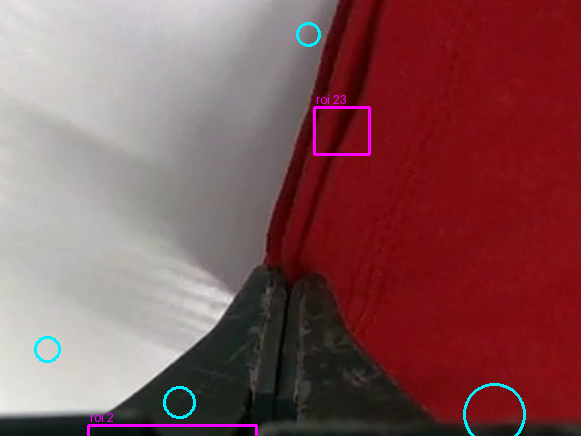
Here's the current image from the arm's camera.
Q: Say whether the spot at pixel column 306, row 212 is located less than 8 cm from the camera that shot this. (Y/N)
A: N
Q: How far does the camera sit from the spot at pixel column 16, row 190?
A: roughly 17.0 cm
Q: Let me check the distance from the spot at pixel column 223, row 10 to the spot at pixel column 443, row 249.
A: roughly 7.4 cm
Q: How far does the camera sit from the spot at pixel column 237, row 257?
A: roughly 18.6 cm
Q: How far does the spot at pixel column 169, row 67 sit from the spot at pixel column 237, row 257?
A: roughly 4.8 cm
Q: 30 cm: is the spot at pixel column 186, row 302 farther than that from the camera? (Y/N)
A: N
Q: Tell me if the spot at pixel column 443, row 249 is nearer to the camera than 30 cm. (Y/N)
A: Y
